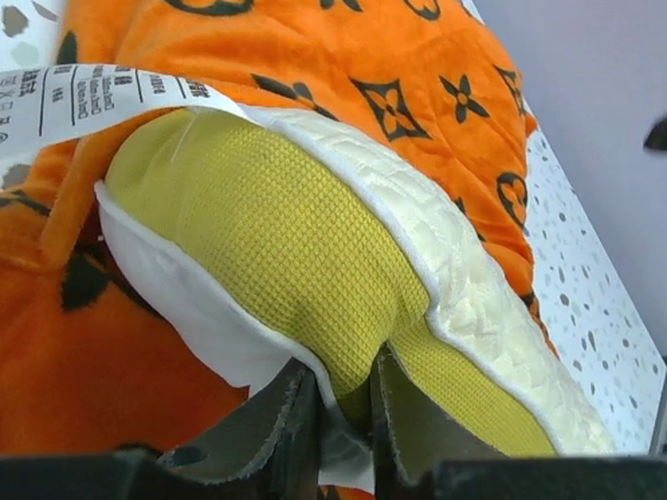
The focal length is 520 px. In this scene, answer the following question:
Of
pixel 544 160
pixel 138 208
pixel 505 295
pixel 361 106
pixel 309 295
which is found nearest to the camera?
pixel 309 295

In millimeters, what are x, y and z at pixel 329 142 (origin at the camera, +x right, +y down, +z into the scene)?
(-1, -25, 125)

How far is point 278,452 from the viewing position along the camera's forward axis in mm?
75

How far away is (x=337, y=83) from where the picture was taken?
346 millimetres

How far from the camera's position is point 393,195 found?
0.125 m

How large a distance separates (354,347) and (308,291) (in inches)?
0.63

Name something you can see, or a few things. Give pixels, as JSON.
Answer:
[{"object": "white printed care label", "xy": [63, 101]}]

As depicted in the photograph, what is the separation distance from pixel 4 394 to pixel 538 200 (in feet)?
2.057

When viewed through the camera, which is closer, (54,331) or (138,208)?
(138,208)

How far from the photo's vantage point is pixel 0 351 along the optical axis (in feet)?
0.561

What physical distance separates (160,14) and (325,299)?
0.788 feet

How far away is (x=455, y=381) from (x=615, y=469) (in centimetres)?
11.5

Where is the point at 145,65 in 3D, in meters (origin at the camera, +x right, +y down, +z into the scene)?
(-0.092, -0.091, 0.267)

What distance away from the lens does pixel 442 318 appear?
136 mm

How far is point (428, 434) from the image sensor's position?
0.260ft

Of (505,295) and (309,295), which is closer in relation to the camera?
(309,295)

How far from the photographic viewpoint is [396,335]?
0.417 feet

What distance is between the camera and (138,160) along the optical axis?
140 millimetres
